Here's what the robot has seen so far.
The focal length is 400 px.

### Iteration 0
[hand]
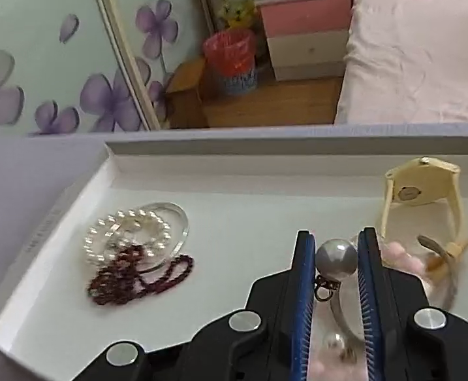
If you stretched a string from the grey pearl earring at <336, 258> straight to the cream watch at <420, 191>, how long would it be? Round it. about 5 inches
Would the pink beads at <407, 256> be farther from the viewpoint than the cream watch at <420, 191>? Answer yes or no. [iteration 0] no
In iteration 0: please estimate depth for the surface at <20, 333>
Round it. about 10 inches

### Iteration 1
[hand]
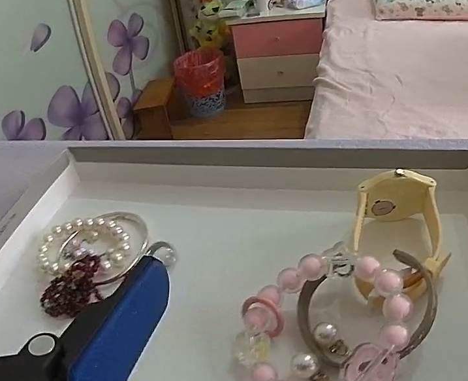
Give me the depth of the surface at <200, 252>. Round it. about 10 inches
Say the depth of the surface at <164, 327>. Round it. about 8 inches
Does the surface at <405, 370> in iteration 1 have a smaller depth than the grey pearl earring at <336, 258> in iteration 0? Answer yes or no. no
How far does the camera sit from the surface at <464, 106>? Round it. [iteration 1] about 34 inches
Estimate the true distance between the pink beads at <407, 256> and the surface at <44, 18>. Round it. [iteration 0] about 55 inches
